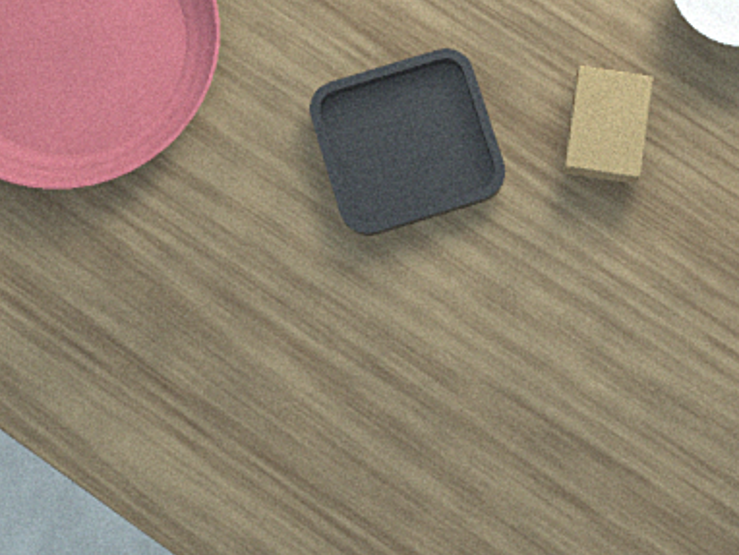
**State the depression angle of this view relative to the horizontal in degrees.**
82 deg

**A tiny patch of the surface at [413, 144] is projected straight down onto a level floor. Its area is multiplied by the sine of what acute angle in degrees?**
90 deg

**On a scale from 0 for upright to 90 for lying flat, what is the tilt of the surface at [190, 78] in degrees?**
64 deg

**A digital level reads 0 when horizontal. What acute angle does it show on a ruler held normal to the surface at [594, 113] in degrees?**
90 deg

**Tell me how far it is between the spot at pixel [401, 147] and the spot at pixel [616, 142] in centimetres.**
15.7 cm

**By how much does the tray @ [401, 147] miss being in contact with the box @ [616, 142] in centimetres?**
4.3 cm

